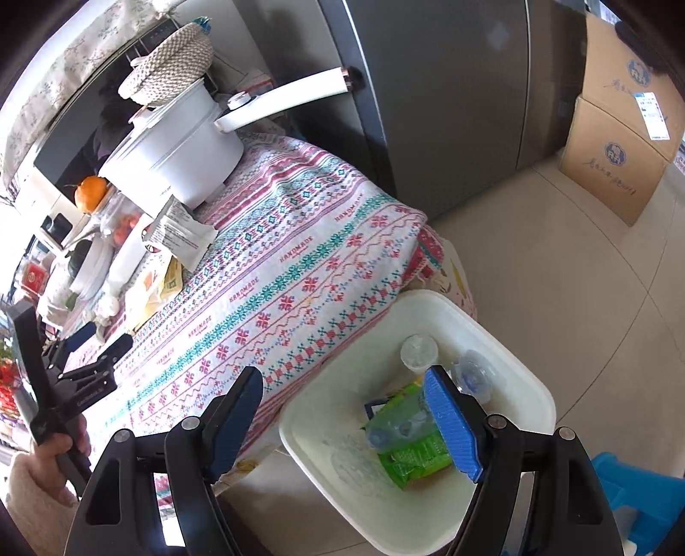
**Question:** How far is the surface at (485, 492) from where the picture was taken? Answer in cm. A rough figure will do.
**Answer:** Around 5 cm.

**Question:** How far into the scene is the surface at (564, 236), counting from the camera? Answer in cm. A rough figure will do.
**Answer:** 50 cm.

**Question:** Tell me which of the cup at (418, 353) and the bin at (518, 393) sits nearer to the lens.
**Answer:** The bin is nearer.

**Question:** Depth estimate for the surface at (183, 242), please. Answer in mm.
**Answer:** Somewhere near 310 mm.

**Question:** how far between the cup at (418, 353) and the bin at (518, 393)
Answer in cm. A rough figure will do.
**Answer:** Estimated: 15 cm.

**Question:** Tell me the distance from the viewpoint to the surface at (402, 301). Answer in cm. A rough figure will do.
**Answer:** It's about 27 cm away.

